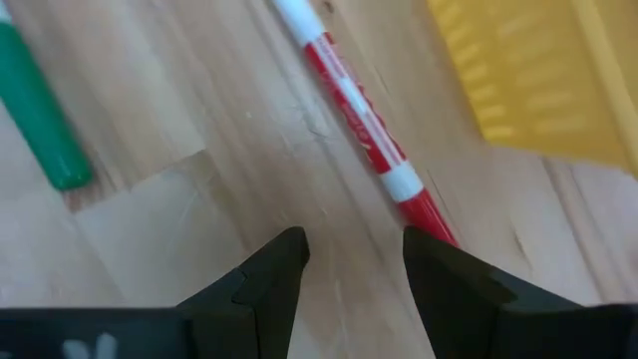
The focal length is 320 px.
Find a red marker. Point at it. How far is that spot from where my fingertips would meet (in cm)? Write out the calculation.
Where the fingertips would meet: at (351, 235), depth ≈ 10.9 cm
Red marker: at (356, 100), depth ≈ 10.5 cm
Forward = object depth − fingertip depth = 10.5 − 10.9 = -0.4 cm
Right of the fingertips ≈ 0.1 cm
Down from the fingertips ≈ -4.5 cm
Distance = √(forward² + right² + down²) = √((-0.4)² + 0.1² + (-4.5)²) = 4.5 cm
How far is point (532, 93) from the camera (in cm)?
8.9
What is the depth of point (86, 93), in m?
0.09
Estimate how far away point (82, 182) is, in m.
0.09
